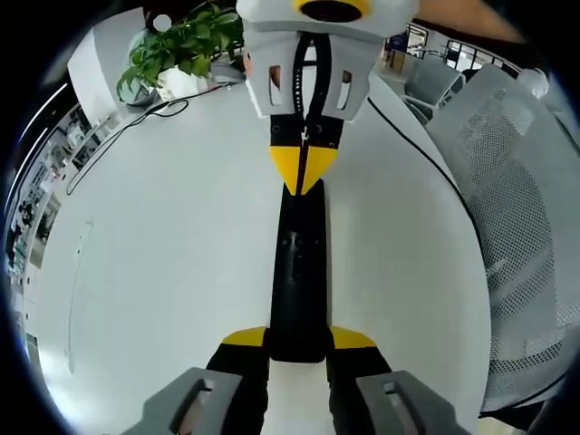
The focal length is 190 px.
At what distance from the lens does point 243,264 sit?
6.00 inches

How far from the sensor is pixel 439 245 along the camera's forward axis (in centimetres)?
15.2

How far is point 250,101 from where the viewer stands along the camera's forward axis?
0.307m

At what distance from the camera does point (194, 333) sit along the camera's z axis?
0.124m

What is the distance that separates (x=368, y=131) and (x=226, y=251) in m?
0.243

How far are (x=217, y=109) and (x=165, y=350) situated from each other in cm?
41.0

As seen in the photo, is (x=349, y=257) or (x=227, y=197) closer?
(x=349, y=257)

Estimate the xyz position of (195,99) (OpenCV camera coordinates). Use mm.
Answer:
(-291, -370, 374)

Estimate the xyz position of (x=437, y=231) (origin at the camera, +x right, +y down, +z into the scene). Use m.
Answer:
(0.139, -0.001, 0.159)

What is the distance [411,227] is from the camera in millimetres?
162

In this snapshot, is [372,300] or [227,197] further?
[227,197]

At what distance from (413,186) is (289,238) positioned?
15.4cm

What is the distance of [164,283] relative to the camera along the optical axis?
14.4cm

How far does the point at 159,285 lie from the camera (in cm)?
14.3

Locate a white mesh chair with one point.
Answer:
(517, 236)

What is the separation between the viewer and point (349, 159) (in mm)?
207

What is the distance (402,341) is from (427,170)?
20.3cm

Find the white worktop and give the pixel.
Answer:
(163, 273)
